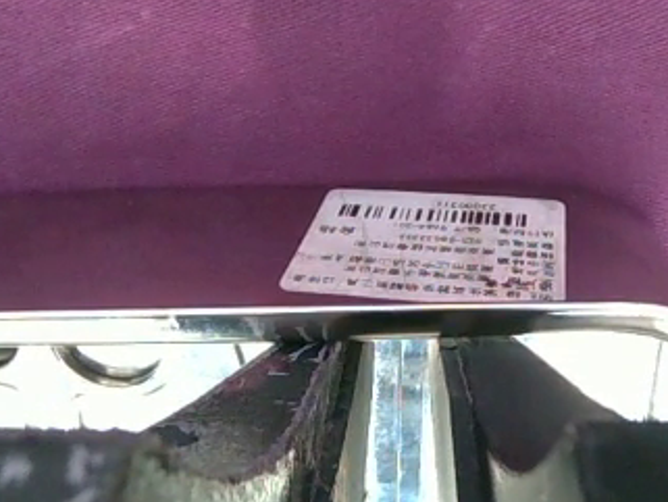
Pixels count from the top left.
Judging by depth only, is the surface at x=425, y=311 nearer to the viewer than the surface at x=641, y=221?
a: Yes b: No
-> a
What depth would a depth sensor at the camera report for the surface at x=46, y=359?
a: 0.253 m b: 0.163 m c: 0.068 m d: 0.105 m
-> b
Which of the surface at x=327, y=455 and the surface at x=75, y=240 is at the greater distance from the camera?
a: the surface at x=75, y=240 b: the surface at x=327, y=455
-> a
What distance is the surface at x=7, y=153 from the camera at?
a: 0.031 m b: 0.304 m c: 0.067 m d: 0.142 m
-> d
